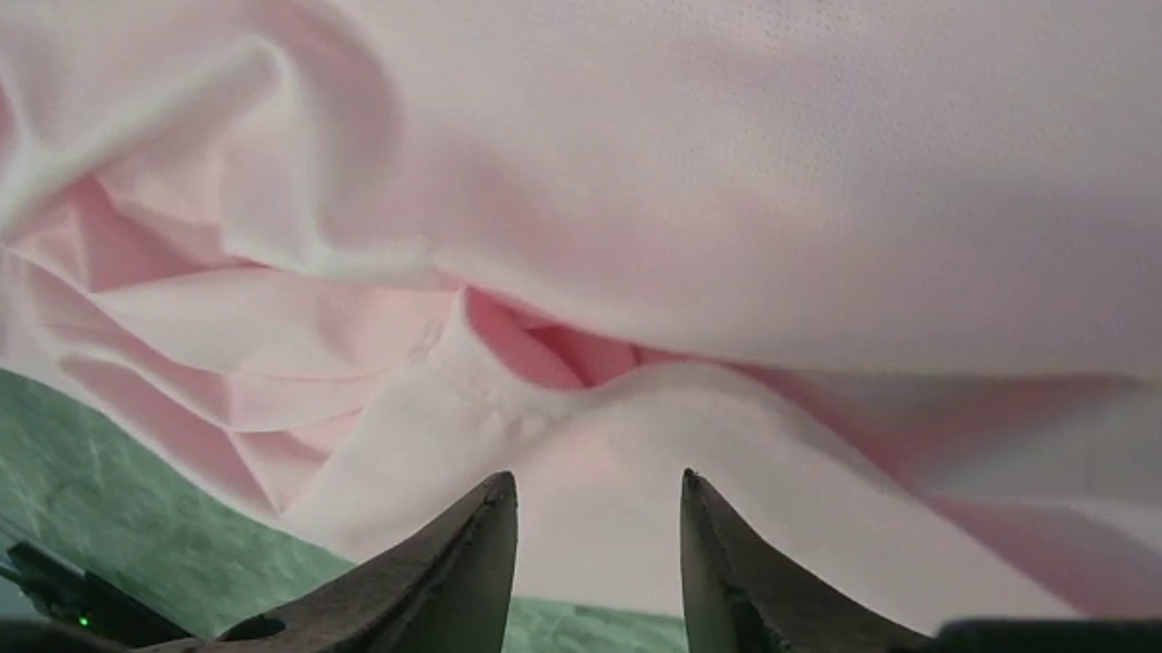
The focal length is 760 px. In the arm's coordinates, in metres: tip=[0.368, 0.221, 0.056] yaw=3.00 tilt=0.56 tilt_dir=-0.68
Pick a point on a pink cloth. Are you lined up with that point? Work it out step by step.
Pink cloth: at (760, 170)
Going straight down, the gripper lands at: (682, 390)
Gap right in the image ≈ 0.014 m
Gap up in the image ≈ 0.053 m
Image right, in the arm's axes = (cos(yaw), sin(yaw)) = (cos(3.00), sin(3.00)) = (-0.990, 0.141)
Image up, in the arm's axes = (-sin(yaw), cos(yaw)) = (-0.141, -0.990)
Move = gap right × image right + gap up × image up = 0.014 × (-0.990, 0.141) + 0.053 × (-0.141, -0.990) = (-0.021, -0.050) m
New position = tip + move = (0.368, 0.221) + (-0.021, -0.050) = (0.347, 0.171) m
Length of the move = √((-0.021)² + (-0.050)²) = 0.054 m
Lined up (within 0.02 m)? 0.054 ≥ 0.02, so no
